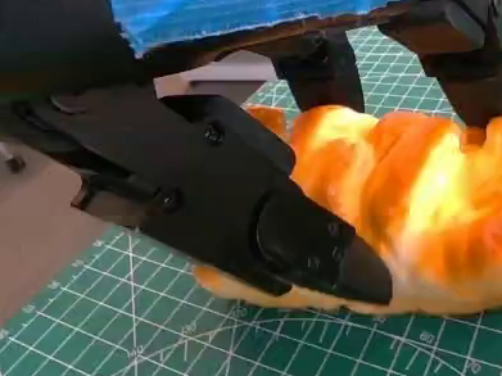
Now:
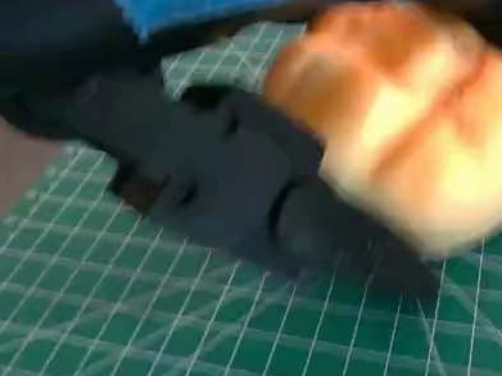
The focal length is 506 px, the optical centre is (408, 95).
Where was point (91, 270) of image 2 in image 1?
out of view
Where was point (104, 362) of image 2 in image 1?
out of view
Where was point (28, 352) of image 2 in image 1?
out of view
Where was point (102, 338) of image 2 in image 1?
out of view
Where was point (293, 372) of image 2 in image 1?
out of view
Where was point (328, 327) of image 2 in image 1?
out of view
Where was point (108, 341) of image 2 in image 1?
out of view
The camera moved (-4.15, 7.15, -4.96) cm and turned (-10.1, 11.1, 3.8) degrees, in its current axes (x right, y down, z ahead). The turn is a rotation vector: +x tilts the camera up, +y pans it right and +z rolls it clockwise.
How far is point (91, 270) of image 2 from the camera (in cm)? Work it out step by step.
Same point in image 1: out of view, so can't triangulate
Depth ≈ 14.0 cm
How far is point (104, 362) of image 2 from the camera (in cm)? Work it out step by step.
Same point in image 1: out of view, so can't triangulate
Depth ≈ 12.2 cm
